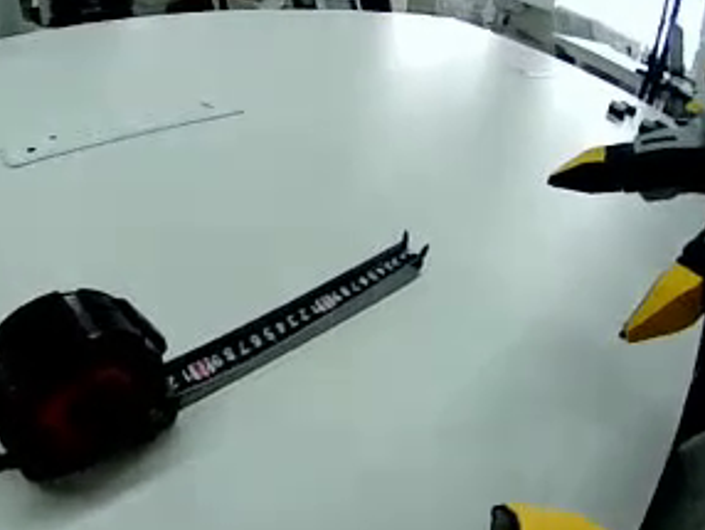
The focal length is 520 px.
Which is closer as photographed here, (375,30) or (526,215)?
(526,215)

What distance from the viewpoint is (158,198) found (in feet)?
1.398

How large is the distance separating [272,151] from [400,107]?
0.296 m

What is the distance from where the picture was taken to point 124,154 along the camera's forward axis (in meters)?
0.479

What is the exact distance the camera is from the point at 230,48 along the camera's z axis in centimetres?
88.7

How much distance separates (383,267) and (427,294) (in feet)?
0.136

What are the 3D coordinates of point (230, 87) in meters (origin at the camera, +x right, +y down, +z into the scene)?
(-0.165, -0.254, 0.698)

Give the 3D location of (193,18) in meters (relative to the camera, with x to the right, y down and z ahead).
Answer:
(-0.337, -0.574, 1.066)

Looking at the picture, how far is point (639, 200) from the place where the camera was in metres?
0.724

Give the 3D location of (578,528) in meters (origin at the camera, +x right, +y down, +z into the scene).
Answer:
(0.048, 0.050, 0.087)

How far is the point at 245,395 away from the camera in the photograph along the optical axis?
28.5 centimetres

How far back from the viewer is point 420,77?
0.956 meters

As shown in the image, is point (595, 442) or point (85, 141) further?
point (85, 141)

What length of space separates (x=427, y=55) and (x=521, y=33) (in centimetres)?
492.0

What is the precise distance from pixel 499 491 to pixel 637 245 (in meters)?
0.446

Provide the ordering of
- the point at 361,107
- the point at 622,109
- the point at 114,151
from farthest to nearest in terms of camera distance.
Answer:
the point at 622,109 > the point at 361,107 > the point at 114,151

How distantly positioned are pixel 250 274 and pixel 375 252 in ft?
0.367

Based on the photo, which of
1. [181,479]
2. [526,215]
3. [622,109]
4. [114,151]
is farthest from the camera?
[622,109]

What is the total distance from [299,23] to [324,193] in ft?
2.877

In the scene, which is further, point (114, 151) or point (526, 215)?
point (526, 215)

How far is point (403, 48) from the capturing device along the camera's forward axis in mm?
1170

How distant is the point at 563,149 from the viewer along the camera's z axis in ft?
2.668

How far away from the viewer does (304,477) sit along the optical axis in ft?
0.829
